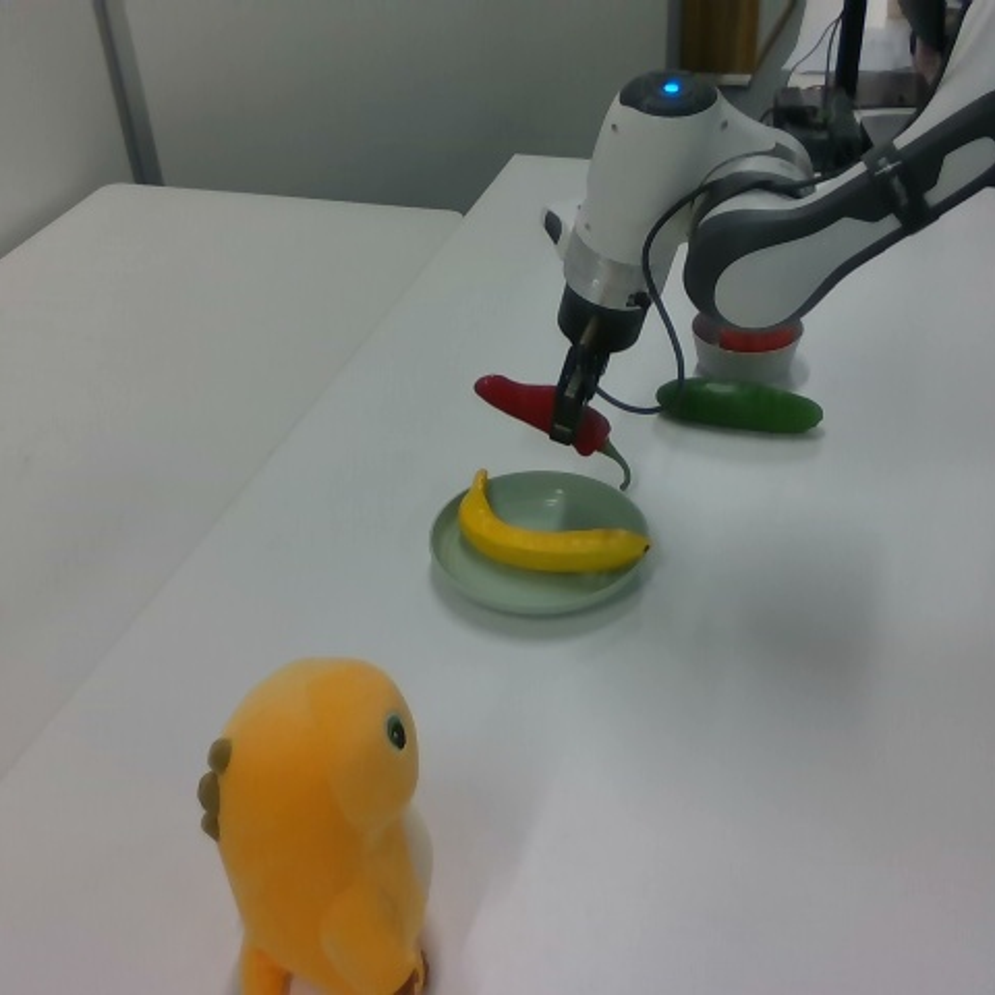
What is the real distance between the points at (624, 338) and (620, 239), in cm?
11.1
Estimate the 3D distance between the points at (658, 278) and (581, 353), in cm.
10.0
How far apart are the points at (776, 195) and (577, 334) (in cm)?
22.3
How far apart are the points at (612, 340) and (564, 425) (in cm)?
11.7
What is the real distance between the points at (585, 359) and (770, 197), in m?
0.235
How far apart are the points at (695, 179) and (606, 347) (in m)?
0.175
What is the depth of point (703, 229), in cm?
93.6
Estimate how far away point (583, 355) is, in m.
1.099
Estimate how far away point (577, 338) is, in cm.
109.1
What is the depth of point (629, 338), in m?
1.090
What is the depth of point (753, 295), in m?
0.914
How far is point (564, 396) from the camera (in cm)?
110.3
